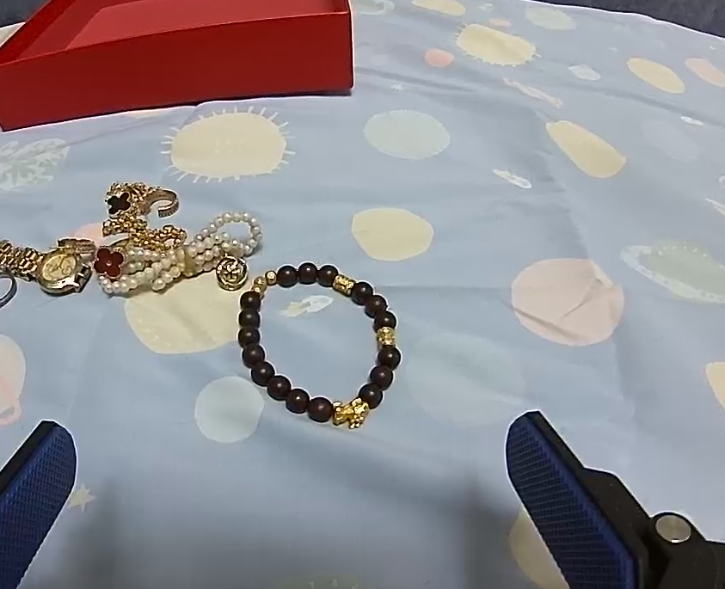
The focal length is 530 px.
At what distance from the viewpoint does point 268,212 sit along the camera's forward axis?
9.17 inches

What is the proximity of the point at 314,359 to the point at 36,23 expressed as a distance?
0.352 metres

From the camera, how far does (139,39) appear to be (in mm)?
253

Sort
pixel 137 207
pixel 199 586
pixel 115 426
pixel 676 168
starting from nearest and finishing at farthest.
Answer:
pixel 199 586 < pixel 115 426 < pixel 137 207 < pixel 676 168

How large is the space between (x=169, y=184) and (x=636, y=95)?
317mm

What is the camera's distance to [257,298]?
0.197 meters

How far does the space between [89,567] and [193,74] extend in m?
0.259

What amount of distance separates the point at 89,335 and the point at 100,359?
0.044 ft

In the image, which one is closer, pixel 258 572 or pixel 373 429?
pixel 258 572

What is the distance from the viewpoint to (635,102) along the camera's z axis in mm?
318

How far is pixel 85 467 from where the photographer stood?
15.0 cm

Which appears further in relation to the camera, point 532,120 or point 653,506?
point 532,120

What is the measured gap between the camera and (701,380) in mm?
179

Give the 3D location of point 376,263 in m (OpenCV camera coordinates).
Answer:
(0.006, -0.012, 0.215)

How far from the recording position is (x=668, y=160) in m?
0.275

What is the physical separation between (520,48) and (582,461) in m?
0.315

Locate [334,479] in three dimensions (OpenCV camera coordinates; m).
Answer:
(-0.007, 0.057, 0.156)

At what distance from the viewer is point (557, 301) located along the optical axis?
0.203 metres

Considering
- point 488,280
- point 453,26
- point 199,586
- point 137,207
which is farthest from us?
point 453,26

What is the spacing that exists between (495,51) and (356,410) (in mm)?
300

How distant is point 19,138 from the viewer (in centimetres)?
27.5

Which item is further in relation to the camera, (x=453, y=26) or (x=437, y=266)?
(x=453, y=26)

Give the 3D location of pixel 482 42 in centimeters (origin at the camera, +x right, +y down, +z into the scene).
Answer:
(9.5, -18.7, 36.1)
